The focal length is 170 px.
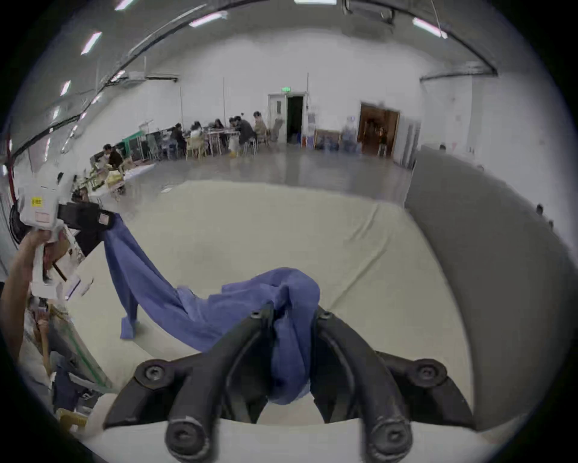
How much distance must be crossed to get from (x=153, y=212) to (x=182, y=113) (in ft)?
28.347

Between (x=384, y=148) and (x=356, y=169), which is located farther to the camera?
(x=384, y=148)

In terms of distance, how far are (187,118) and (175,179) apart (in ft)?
19.063

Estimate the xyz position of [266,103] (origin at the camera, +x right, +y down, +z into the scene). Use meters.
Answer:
(-0.889, -5.094, 5.532)

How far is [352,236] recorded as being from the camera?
2.712 ft

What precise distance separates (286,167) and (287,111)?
3.991m

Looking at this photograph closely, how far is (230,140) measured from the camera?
4.236 metres

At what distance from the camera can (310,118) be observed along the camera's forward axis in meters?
5.554

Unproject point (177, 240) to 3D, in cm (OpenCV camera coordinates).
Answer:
(-56.9, 4.7, 75.5)

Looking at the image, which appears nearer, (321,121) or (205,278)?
(205,278)

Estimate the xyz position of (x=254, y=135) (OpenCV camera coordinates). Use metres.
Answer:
(-0.992, -2.752, 4.336)

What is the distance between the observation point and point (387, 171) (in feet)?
13.703

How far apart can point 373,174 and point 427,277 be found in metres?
3.824

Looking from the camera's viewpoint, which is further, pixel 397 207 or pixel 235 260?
pixel 397 207

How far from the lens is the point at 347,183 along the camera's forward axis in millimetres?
3048

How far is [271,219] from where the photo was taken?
0.931 m

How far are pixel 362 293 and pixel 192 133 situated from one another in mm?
5799

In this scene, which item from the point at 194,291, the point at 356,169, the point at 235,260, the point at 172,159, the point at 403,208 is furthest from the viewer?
the point at 172,159

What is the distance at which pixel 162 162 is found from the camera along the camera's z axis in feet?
16.390

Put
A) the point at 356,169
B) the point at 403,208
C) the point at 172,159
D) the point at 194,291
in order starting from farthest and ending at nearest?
the point at 172,159
the point at 356,169
the point at 403,208
the point at 194,291

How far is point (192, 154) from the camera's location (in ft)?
15.364

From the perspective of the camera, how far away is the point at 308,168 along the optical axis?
3723 mm

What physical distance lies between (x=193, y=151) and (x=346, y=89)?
5915mm
